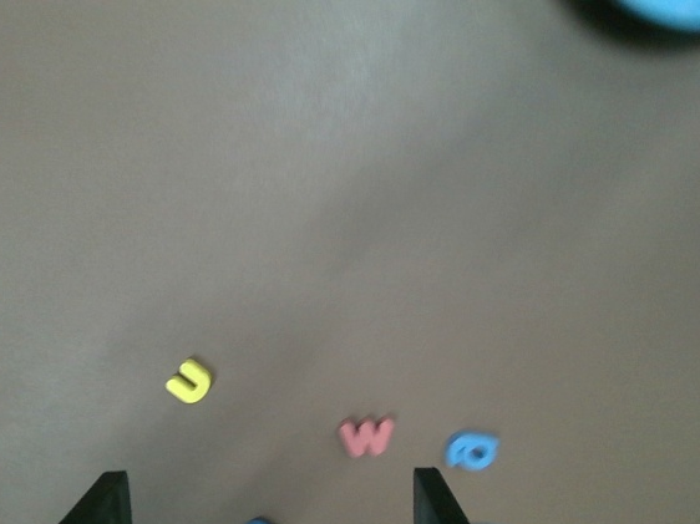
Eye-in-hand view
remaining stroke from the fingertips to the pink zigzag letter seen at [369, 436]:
15.9 centimetres
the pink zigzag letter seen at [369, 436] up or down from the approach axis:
down
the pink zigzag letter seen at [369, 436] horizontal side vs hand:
right
